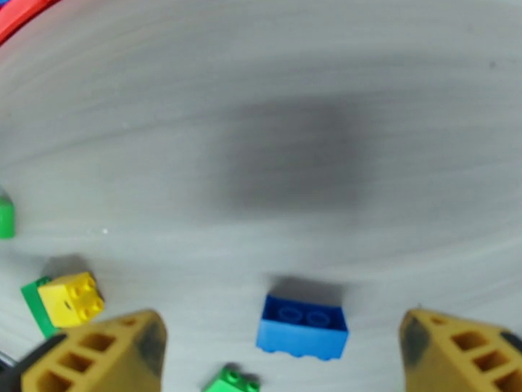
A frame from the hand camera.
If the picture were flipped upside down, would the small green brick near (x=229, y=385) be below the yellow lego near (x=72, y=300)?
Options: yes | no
no
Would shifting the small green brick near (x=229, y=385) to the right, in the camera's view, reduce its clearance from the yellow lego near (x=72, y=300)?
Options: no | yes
no
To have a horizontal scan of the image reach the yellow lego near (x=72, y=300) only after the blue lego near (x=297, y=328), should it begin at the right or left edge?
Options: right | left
right
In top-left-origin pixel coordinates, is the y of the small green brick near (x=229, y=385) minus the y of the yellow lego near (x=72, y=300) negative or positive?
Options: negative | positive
positive
